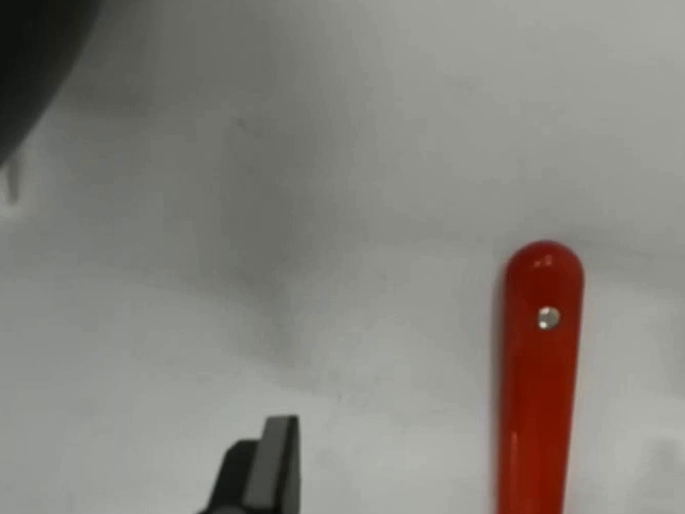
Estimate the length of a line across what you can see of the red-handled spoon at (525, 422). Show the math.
True span ≈ 1.7 cm
Edge pixels: (496, 421), (571, 426)
Span in the image = √((571 − 496)² + (426 − 421)²) = 75 px
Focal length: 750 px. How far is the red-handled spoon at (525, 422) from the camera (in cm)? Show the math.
Distance from the camera = focal length × true span / span in the image = 750 × 1.7 / 75 = 17.0 cm
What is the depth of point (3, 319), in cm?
18.2
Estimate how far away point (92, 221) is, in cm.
17.8
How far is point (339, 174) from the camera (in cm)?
17.4
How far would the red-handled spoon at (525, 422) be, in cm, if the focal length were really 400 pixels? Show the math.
Distance from the camera = focal length × true span / span in the image = 400 × 1.7 / 75 = 9.1 cm
